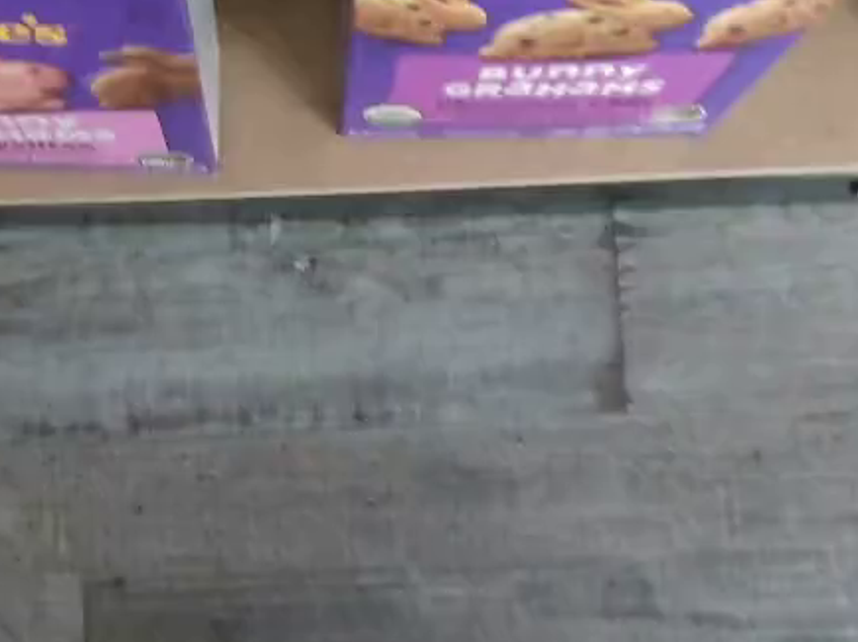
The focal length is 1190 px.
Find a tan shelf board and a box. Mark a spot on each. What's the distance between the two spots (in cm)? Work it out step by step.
Tan shelf board: at (805, 123), depth ≈ 45.3 cm
Box: at (467, 48), depth ≈ 37.0 cm
Offset in the image plane ≈ 14.2 cm
Depth offset = 45.3 - 37.0 = 8.3 cm
Straight-line distance = sqrt(offset in the image plane^2 + depth offset^2) = sqrt(14.2^2 + 8.3^2) = 16.4 cm
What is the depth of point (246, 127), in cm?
46.1
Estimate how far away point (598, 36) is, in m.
0.36
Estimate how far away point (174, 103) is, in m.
0.38
